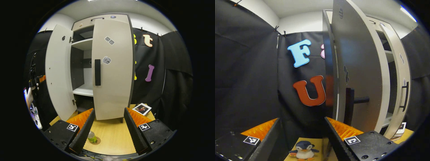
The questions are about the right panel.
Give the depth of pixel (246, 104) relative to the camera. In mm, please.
465 millimetres
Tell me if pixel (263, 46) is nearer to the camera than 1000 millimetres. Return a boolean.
true
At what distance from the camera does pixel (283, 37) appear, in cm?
96.9 centimetres
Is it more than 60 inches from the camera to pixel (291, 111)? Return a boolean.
false
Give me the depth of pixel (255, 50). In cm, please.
56.3 centimetres
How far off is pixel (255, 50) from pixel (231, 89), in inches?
16.4 inches
